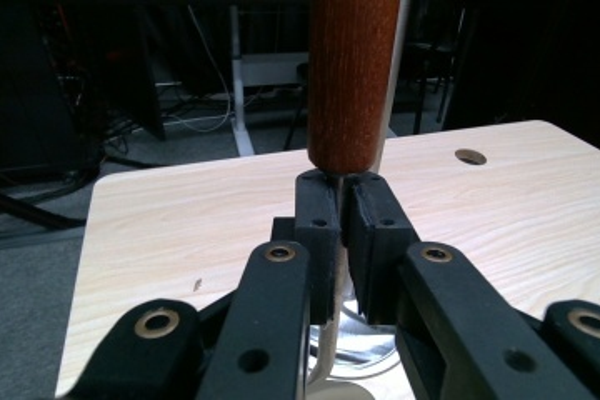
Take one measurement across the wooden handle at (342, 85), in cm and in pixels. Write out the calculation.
Real size ≈ 2.0 cm
Edges: (308, 85), (387, 87)
Size in the image = √((387 − 308)² + (87 − 85)²) = 79 px
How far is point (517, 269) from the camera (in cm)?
40.0
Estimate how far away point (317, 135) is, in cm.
9.7
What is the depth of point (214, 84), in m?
2.15
